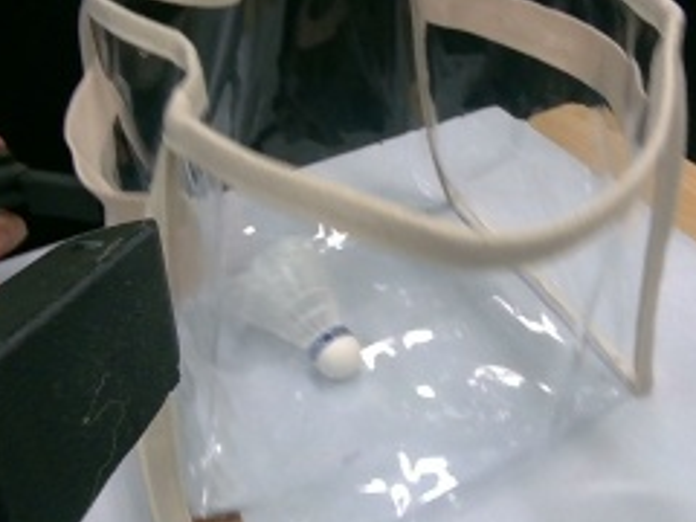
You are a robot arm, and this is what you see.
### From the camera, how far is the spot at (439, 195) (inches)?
Estimated at 18.6 in.

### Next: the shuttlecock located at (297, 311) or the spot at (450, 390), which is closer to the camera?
That's the spot at (450, 390).

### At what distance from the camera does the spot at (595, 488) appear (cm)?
It's 28.6 cm away.

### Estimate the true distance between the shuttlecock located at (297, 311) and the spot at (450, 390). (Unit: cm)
Just about 11.3 cm.

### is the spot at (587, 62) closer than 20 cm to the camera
no

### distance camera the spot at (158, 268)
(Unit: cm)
It's 9.0 cm away.

